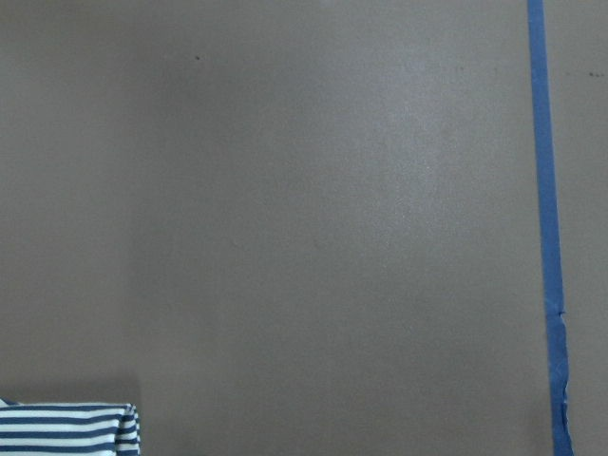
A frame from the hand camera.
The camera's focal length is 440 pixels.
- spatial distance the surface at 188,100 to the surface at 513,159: 20.1 cm
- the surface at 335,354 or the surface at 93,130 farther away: The surface at 93,130
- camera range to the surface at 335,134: 26.7 cm
